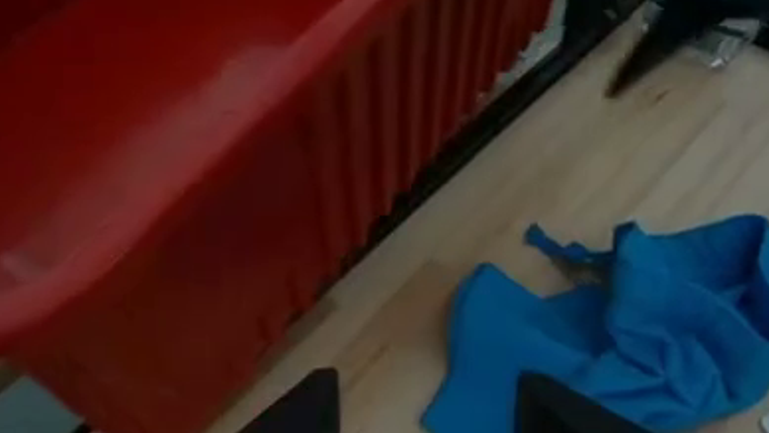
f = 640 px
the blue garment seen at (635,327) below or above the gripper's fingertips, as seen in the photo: above
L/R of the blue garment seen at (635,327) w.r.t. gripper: right
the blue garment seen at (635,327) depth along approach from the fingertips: 10.7 inches
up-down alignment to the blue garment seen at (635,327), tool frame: 3.9 inches down
